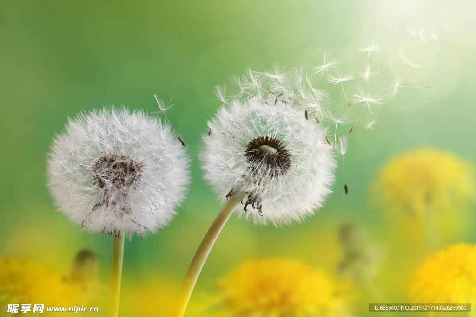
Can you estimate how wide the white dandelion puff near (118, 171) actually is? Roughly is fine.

44 mm

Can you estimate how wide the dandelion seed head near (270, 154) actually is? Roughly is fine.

47 mm

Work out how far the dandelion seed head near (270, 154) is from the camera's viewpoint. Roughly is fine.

96 mm

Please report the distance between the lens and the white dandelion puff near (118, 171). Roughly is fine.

94 mm

